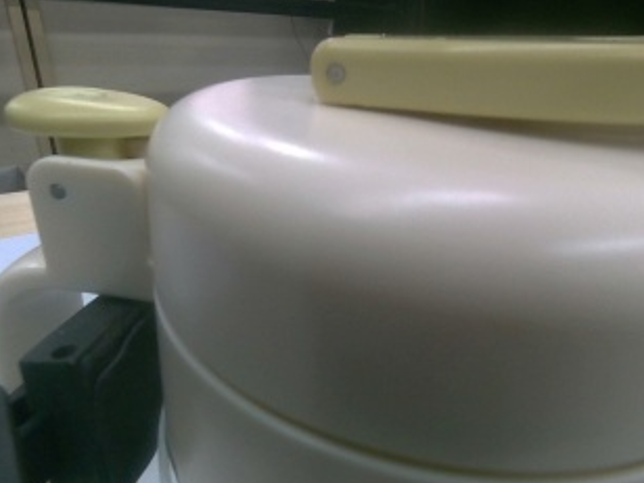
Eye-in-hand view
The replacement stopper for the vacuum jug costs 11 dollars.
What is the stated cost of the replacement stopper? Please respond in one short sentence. The replacement stopper costs 11 dollars.
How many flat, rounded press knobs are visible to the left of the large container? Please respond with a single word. One
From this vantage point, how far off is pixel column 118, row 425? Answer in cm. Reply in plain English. The scene depth at pixel column 118, row 425 is 6.8 cm.
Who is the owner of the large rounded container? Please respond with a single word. Unknown
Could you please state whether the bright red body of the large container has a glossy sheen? The body of the container is not bright red; it is a pale cream-white with a glossy sheen.
